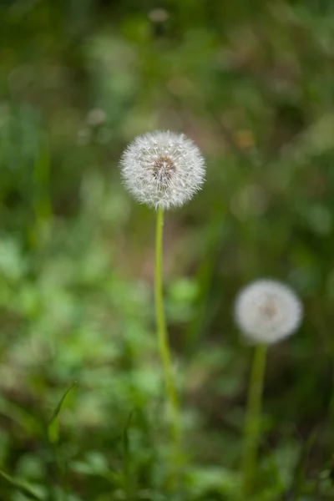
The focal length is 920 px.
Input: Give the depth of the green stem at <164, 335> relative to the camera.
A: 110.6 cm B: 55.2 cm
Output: B
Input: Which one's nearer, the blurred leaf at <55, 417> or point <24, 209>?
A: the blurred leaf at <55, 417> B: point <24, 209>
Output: A
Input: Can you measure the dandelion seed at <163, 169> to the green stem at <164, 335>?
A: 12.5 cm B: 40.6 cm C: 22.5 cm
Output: A
